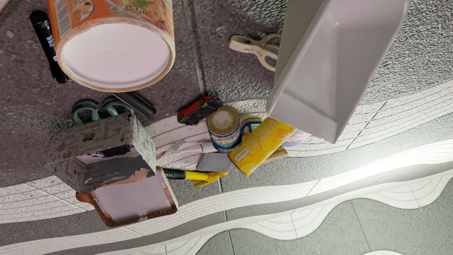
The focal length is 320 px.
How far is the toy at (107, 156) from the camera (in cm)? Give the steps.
Edge pixels: (77, 199), (149, 166)
Physical size parallel to the image plane ≈ 19.8 cm
Size in the image = √((149 - 77)² + (199 - 166)²) = 79 px
Depth = focal length × physical size / size in the image = 320 × 19.8 / 79 = 80.2 cm
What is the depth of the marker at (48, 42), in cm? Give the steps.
Edge pixels: (36, 10), (64, 83)
Physical size parallel to the image plane ≈ 10.7 cm
Size in the image = √((64 - 36)² + (83 - 10)²) = 78 px
Depth = focal length × physical size / size in the image = 320 × 10.7 / 78 = 43.9 cm
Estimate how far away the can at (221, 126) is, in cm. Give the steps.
Edge pixels: (223, 105), (223, 152)
Physical size parallel to the image plane ≈ 10.9 cm
Size in the image = 152 - 105 = 47 px
Depth = focal length × physical size / size in the image = 320 × 10.9 / 47 = 74.2 cm
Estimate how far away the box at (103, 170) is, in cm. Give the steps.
Edge pixels: (46, 169), (153, 141)
Physical size parallel to the image plane ≈ 23.2 cm
Size in the image = √((153 - 46)² + (169 - 141)²) = 111 px
Depth = focal length × physical size / size in the image = 320 × 23.2 / 111 = 66.9 cm
